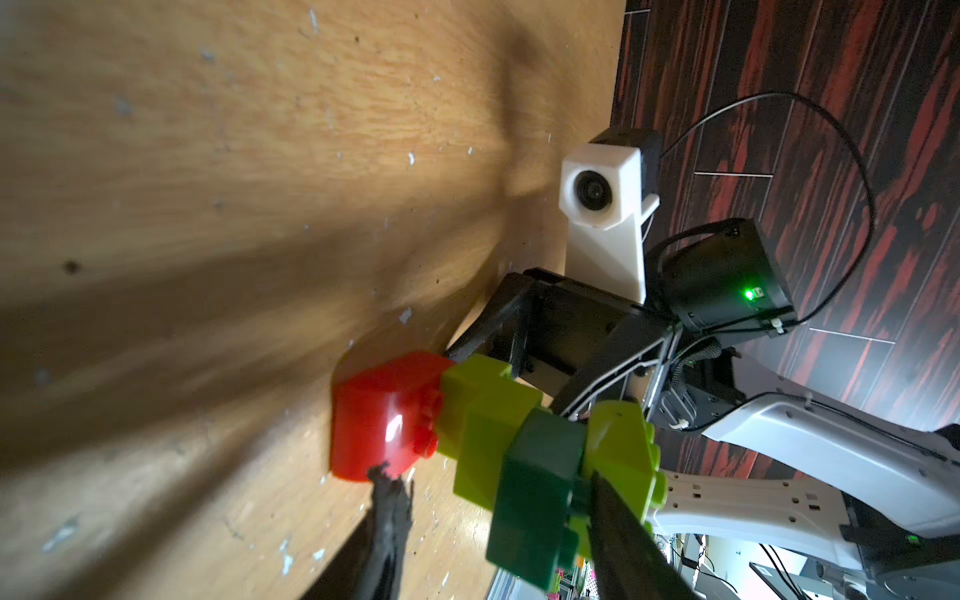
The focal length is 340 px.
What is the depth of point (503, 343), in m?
0.20
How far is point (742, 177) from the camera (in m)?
0.55
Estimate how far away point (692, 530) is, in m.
0.40
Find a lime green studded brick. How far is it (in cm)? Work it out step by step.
Position in the image: (488, 405)
Edges: (456, 466), (503, 362)
Size in pixels = √((503 - 456)² + (466 - 362)²) = 114 px
True size ≈ 4.3 cm
Depth = focal length × true size / size in pixels = 340 × 4.3 / 114 = 12.8 cm
